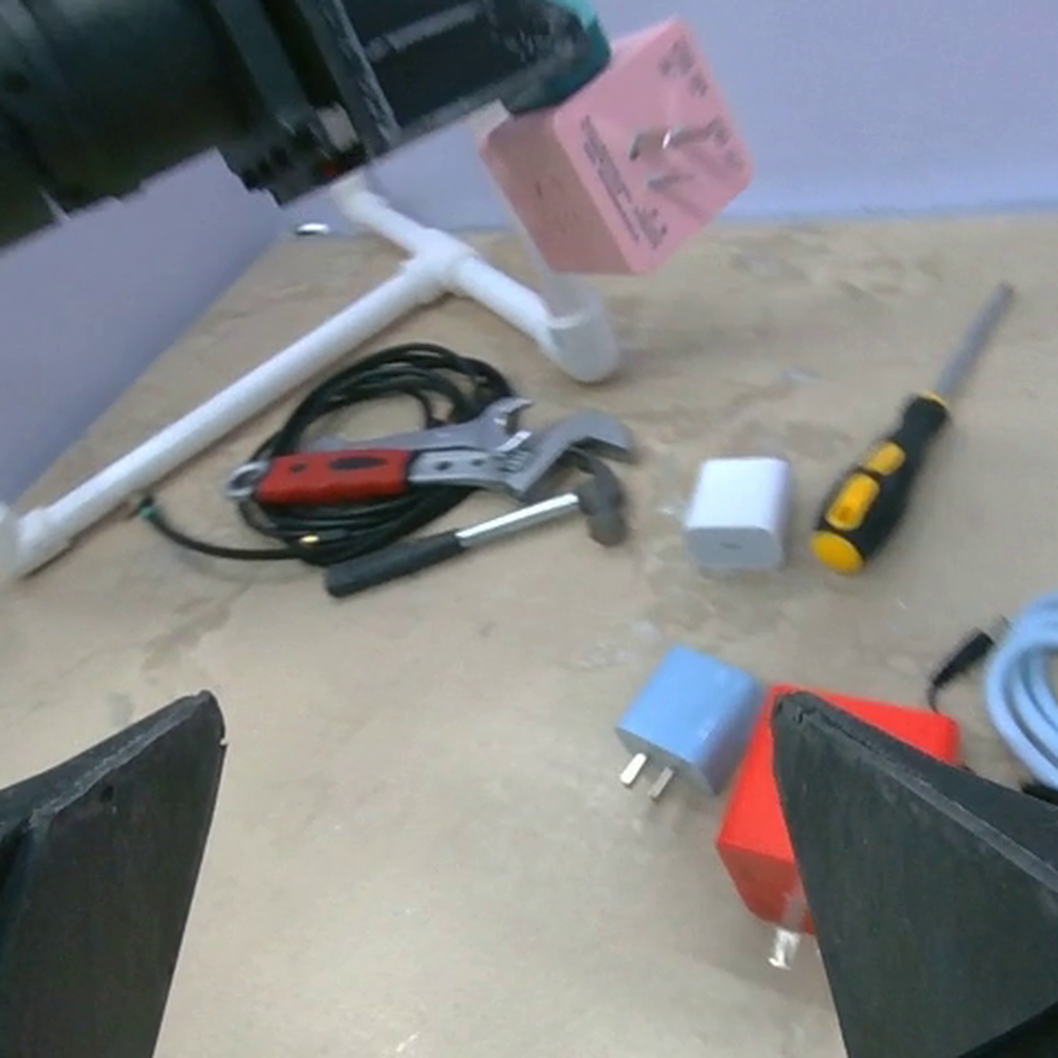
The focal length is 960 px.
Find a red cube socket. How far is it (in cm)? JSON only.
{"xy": [754, 836], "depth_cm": 28.2}
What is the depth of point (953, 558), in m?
0.388
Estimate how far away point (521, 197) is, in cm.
32.0
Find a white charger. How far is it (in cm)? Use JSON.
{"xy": [735, 512], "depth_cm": 41.3}
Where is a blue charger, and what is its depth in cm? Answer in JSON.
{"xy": [688, 721], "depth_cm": 35.3}
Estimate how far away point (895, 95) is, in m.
0.540
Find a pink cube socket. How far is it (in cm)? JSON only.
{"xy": [618, 166], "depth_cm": 29.3}
